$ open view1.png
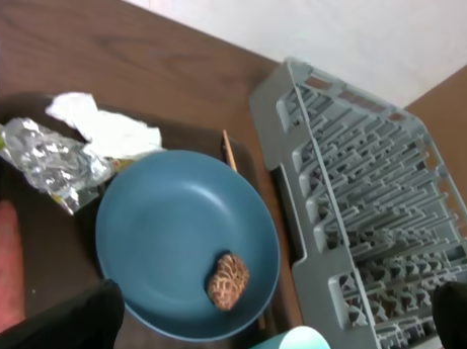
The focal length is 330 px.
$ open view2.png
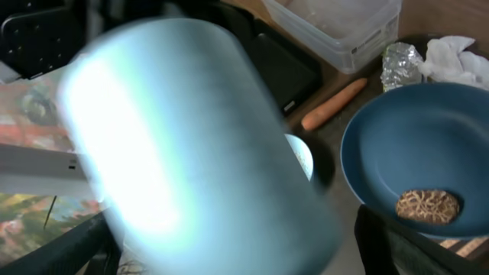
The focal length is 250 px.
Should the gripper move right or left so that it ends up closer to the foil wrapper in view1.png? left
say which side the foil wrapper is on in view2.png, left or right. right
